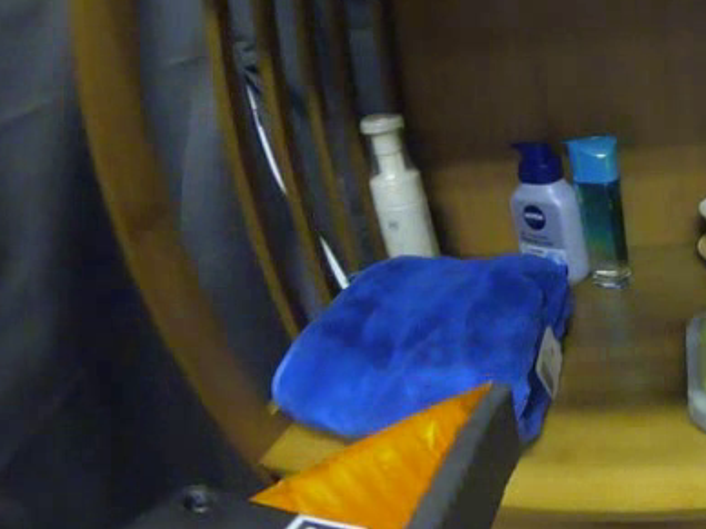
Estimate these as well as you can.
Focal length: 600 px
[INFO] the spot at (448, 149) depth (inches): 23
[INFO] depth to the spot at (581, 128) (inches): 20
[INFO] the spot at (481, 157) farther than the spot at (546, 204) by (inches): 4
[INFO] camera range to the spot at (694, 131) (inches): 18
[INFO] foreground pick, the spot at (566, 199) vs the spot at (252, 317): spot at (566, 199)
